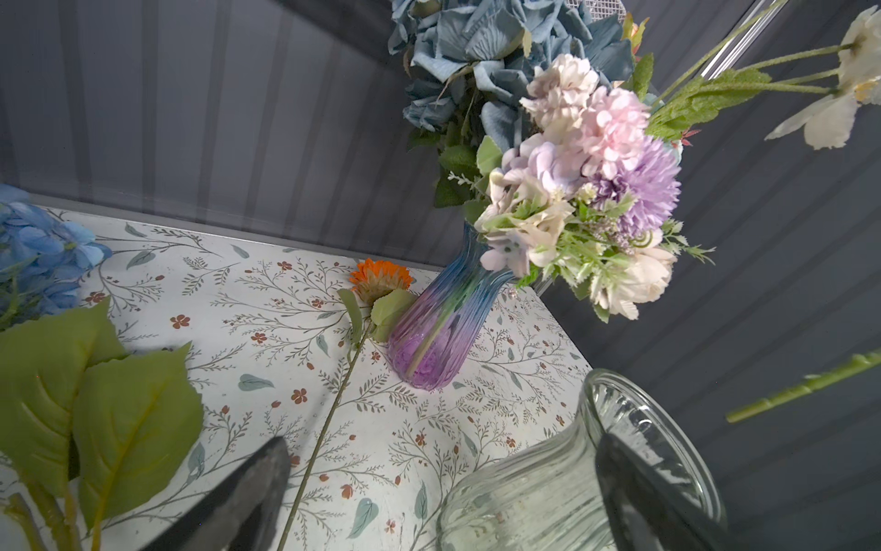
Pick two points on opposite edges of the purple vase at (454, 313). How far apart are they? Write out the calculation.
Real span: about 8.0 cm
Edge pixels: (423, 292), (478, 330)
Span in the image = sqrt((478 - 423)^2 + (330 - 292)^2) = 67 px
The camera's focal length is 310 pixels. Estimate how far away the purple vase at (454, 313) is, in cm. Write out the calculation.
Depth = focal length * real span / span in the image = 310 * 8.0 / 67 = 37.0 cm
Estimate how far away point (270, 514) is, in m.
0.084
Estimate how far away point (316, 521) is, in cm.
26.0
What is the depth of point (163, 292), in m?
0.332
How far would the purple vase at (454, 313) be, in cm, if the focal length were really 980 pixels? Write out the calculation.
Depth = focal length * real span / span in the image = 980 * 8.0 / 67 = 117.0 cm
